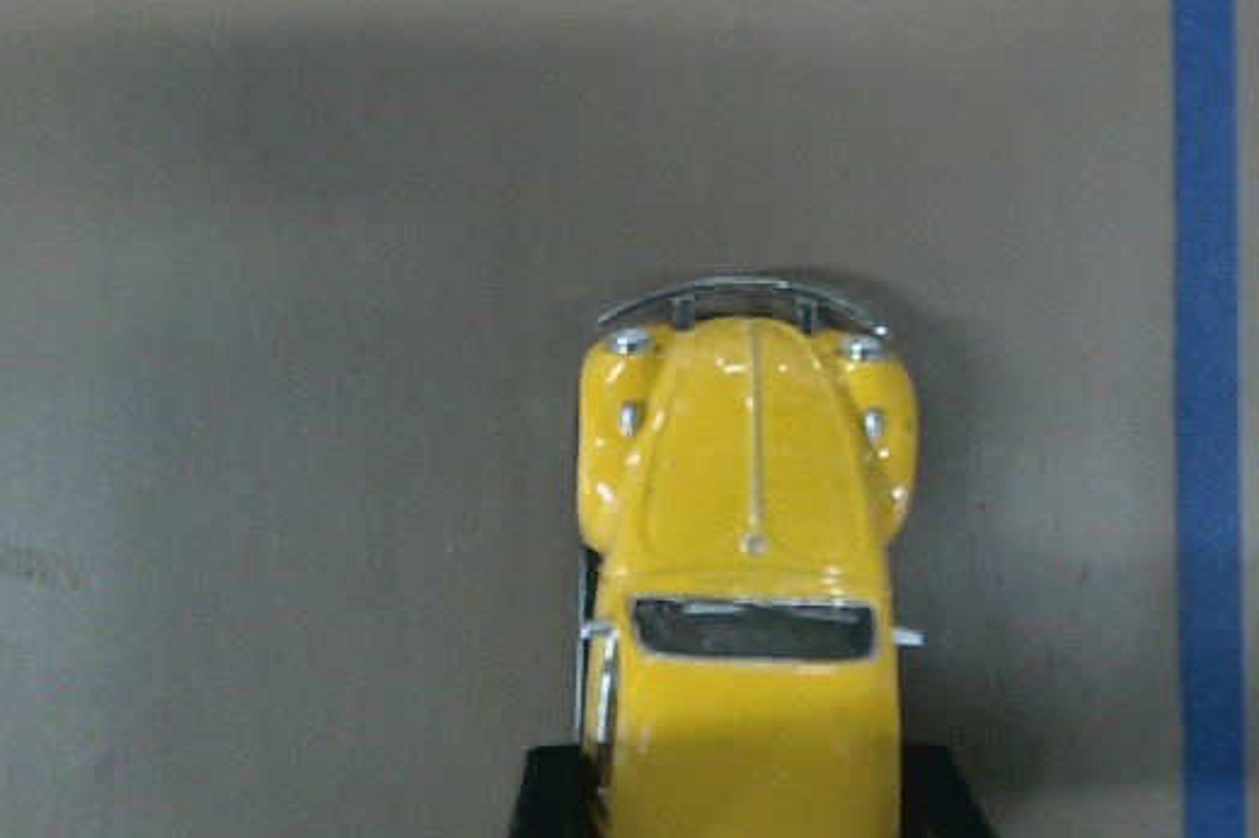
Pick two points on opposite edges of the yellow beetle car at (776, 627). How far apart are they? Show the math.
Real size ≈ 4.0 cm
Edge pixels: (582, 625), (899, 629)
Size in pixels = √((899 - 582)² + (629 - 625)²) = 317 px
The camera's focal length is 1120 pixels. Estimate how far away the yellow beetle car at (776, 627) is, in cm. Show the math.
Depth = focal length · real size / size in pixels = 1120 · 4.0 / 317 = 14.1 cm
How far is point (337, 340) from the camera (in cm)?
18.3
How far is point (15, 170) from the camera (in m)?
0.182
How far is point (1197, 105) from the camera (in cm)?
18.2
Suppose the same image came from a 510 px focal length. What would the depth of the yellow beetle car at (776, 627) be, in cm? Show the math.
Depth = focal length · real size / size in pixels = 510 · 4.0 / 317 = 6.4 cm
